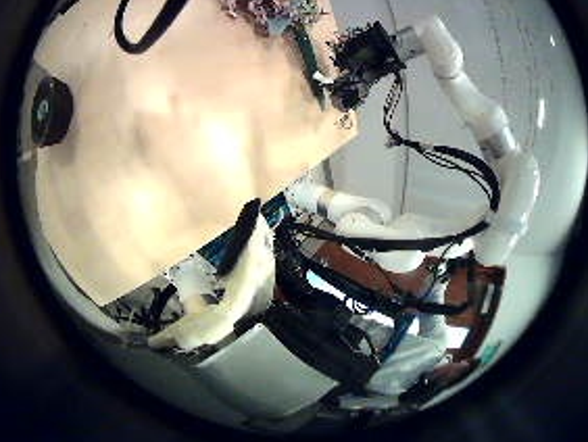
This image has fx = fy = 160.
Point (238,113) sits 0.28 meters from the camera.
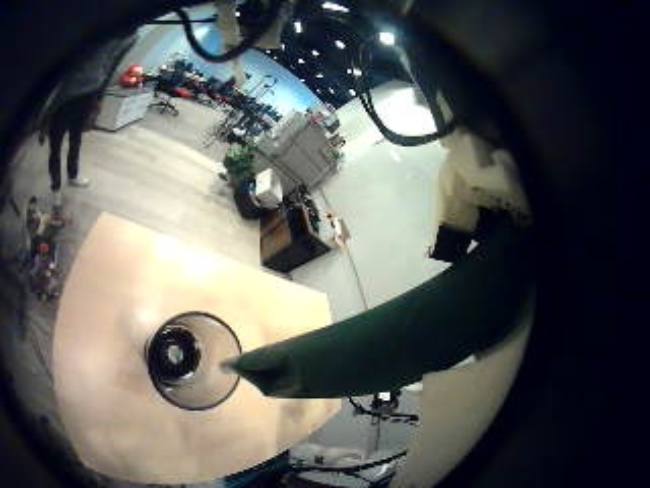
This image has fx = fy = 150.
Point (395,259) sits 1.04 meters from the camera.
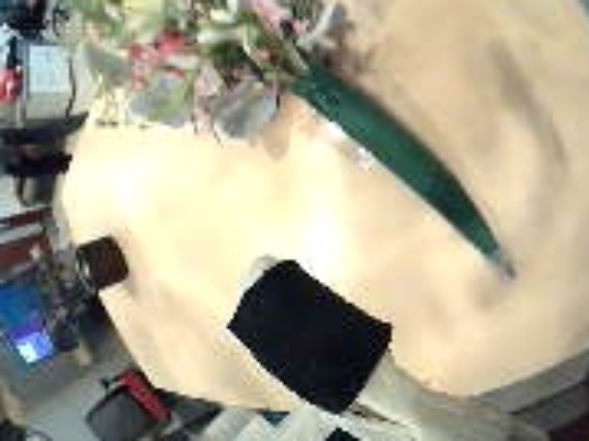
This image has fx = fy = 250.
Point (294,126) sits 0.25 meters from the camera.
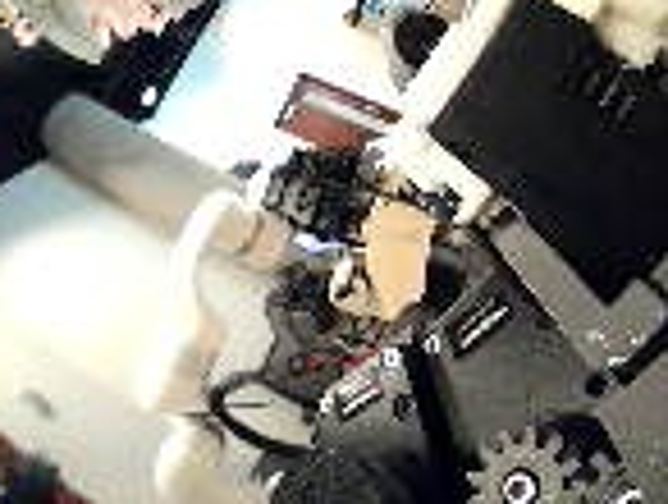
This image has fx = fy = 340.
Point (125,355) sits 1.92 meters from the camera.
